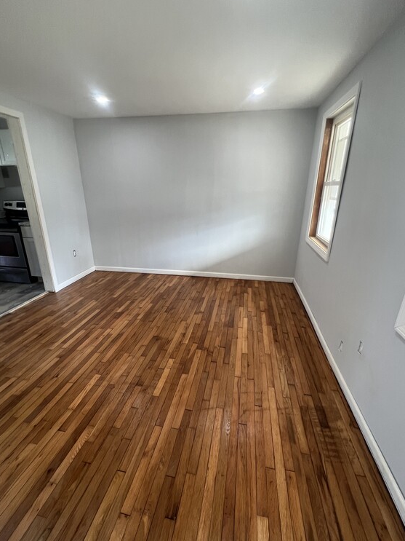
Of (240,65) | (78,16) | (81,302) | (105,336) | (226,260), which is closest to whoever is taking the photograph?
(78,16)

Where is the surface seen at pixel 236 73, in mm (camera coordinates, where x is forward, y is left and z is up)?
(2322, -317, 1842)

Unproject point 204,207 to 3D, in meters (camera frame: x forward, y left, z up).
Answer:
(3.97, -0.03, 1.02)

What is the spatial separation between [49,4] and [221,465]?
284cm

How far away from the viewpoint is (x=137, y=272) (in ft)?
14.8

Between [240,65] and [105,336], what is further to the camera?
[105,336]

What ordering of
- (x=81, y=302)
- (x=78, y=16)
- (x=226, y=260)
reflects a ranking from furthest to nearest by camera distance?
(x=226, y=260) > (x=81, y=302) > (x=78, y=16)

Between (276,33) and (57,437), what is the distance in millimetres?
3083

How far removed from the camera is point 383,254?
1.55 metres

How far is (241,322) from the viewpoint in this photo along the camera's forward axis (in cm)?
287

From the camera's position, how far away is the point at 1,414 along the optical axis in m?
1.67

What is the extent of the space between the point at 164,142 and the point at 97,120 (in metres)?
1.13

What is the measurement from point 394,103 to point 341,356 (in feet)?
5.97

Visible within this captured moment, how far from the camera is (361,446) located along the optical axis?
1.50 m

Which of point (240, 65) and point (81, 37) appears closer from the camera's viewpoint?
point (81, 37)

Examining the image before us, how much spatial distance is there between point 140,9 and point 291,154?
2645 mm

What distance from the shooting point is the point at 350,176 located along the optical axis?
6.97ft

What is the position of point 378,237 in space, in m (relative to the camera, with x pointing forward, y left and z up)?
(1.62, -1.16, 0.21)

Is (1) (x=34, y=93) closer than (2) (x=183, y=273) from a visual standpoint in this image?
Yes

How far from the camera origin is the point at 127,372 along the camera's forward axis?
2.09 m

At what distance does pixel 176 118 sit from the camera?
12.1 feet

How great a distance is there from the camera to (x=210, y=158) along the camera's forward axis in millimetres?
3744

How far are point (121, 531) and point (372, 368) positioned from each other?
1649 mm
